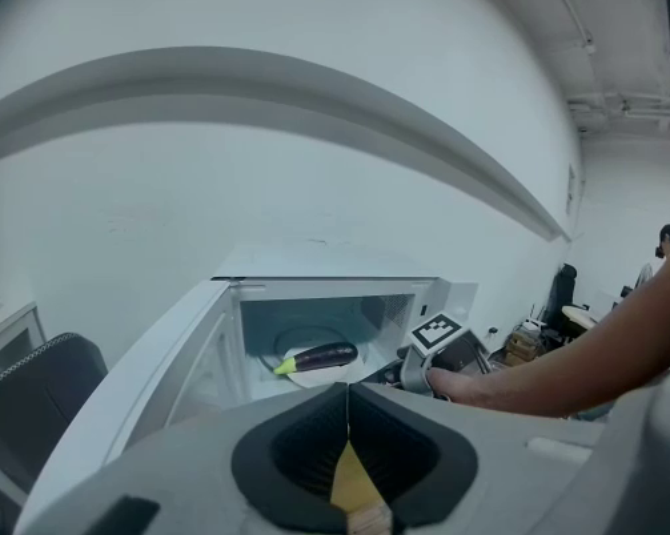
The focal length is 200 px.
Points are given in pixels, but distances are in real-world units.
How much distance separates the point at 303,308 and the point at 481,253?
1122 millimetres

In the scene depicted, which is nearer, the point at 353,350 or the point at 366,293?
the point at 366,293

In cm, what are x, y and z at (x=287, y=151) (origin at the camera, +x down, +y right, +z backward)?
(-36.7, -15.2, -58.8)

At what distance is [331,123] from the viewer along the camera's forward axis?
23.85 inches

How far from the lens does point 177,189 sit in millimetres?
502

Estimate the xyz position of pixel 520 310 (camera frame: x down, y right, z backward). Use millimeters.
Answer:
(416, 1951, -1602)

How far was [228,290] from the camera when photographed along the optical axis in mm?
205

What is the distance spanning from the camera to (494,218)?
3.377 feet

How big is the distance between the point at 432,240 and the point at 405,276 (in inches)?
26.46

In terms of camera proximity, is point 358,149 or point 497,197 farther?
point 497,197

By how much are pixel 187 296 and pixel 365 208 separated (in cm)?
66.3

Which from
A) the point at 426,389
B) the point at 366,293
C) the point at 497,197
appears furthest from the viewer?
the point at 497,197

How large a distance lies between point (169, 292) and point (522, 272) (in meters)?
2.360

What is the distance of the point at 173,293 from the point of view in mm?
558

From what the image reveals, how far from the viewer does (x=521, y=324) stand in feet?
5.662

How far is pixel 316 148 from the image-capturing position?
0.615 m

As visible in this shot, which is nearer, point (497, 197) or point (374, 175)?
point (374, 175)

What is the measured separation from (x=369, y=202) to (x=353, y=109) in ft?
1.113

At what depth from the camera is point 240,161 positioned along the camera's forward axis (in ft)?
1.803

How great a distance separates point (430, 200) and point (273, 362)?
0.862 metres

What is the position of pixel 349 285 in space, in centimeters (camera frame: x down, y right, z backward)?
(2.5, 2.1, -28.1)

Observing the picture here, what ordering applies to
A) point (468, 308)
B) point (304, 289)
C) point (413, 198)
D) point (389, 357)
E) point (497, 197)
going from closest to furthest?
point (304, 289)
point (468, 308)
point (389, 357)
point (413, 198)
point (497, 197)

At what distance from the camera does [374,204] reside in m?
0.736
